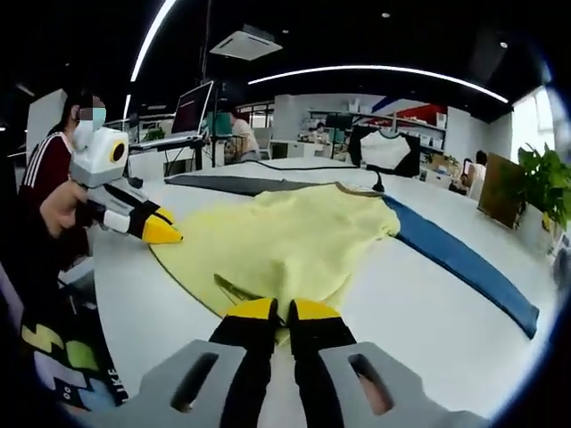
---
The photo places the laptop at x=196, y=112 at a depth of 657 mm.
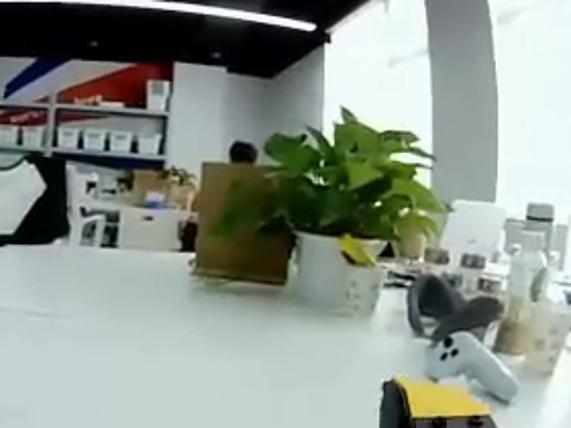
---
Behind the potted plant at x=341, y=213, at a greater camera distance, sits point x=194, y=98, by 4529 mm.
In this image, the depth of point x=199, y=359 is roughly 476 mm.
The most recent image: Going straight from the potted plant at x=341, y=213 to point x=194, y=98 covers 4915 mm.
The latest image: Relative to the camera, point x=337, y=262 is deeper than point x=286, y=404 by 366 mm.
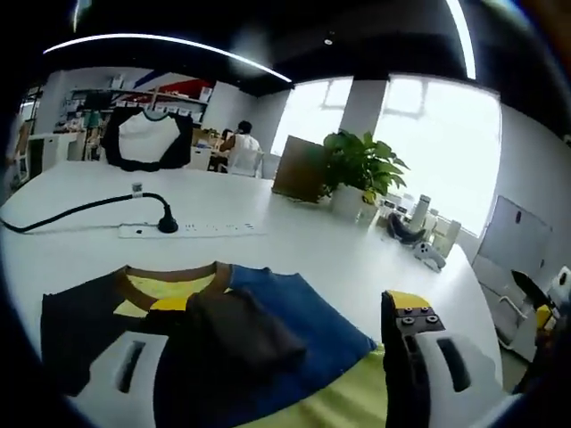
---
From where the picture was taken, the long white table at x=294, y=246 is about 368 mm away.
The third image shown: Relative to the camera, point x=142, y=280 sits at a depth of 141 mm.
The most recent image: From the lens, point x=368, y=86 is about 2237 mm away.
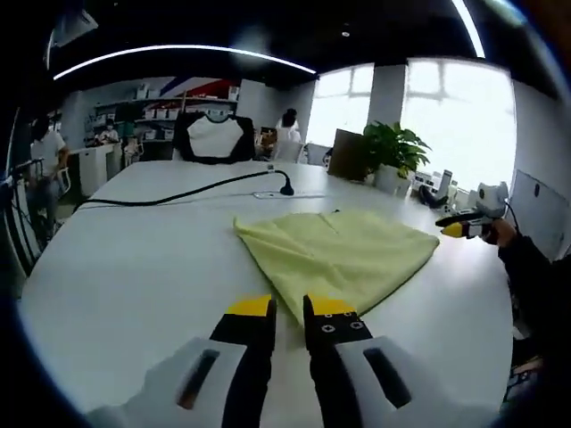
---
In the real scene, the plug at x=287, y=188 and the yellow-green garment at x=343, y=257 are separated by 285 mm, point to point.
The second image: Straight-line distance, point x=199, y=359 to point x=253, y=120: 5272 mm.
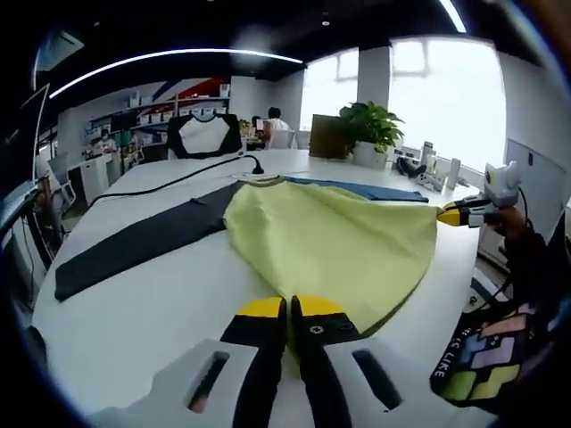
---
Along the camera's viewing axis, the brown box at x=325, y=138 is 1007 mm out.
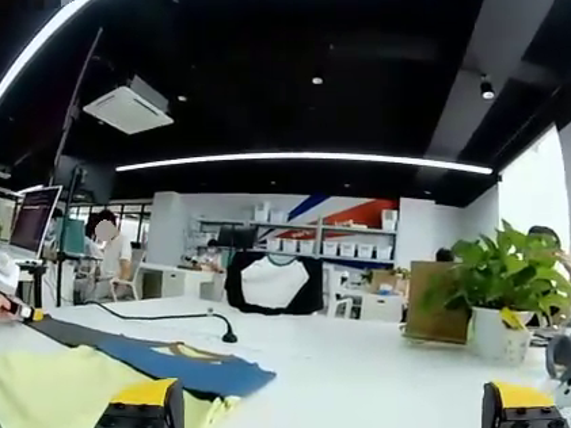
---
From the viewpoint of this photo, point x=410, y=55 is 2169 mm away.
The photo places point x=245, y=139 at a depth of 4445 mm.
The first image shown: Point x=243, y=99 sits 1930 mm from the camera.
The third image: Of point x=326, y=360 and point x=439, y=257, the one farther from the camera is point x=439, y=257.
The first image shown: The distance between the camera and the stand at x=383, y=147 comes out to 984 mm.
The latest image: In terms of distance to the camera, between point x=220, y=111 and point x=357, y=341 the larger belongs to point x=220, y=111.
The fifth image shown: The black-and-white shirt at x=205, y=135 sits 994 mm from the camera.
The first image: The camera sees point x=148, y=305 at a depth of 110 mm.
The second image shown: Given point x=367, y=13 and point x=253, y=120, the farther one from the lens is point x=253, y=120.
